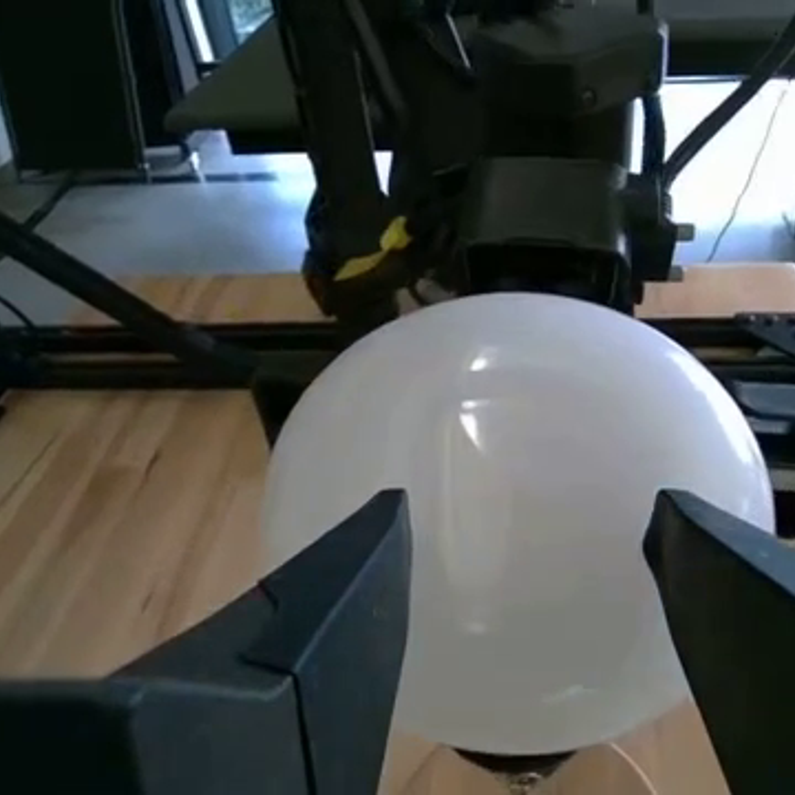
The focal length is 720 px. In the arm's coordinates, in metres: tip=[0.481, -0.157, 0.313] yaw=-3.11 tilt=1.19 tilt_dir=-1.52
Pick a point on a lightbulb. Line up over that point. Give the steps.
Lightbulb: at (513, 520)
Spot straight below the gripper: below the picture
Error right in the picture ~ -0.003 m
Error up in the picture ~ 0.016 m
Picture right, in the arm's axes = (cos(yaw), sin(yaw)) = (cos(-3.11), sin(-3.11)) = (-1.000, -0.032)
Picture up, in the arm's axes = (-sin(yaw), cos(yaw)) = (0.032, -1.000)
Move = error right * picture right + error up * picture up = -0.003 * (-1.000, -0.032) + 0.016 * (0.032, -1.000) = (0.004, -0.016) m
Goal = tip + move = (0.481, -0.157) + (0.004, -0.016) = (0.485, -0.173) m
Distance to move = sqrt(0.004**2 + (-0.016)**2) = 0.016 m
Lined up already (within 0.02 m)? 0.016 < 0.02, so yes
